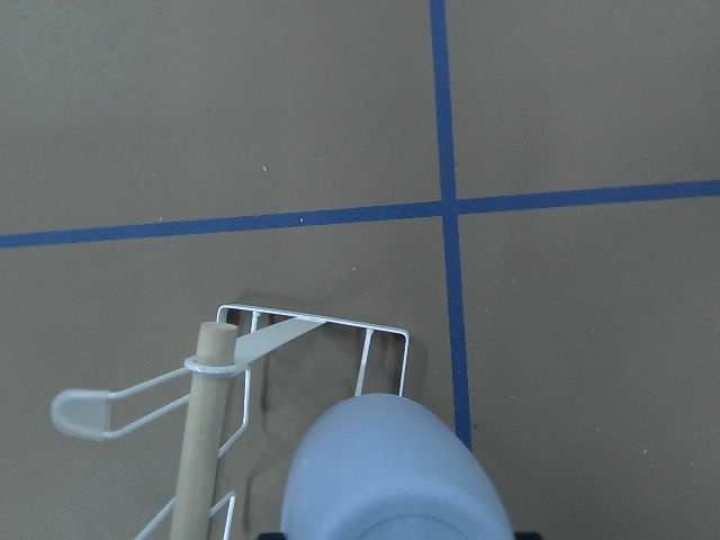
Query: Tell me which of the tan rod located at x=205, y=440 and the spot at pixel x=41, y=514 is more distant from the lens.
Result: The spot at pixel x=41, y=514
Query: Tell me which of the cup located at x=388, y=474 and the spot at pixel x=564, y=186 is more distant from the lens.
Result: The spot at pixel x=564, y=186
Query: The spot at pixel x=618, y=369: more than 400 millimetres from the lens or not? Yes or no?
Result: No
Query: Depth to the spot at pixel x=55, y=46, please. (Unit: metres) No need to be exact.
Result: 0.39 metres
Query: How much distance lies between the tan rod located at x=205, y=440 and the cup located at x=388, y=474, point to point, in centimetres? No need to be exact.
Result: 7 centimetres
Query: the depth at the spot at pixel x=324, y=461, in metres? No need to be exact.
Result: 0.17 metres
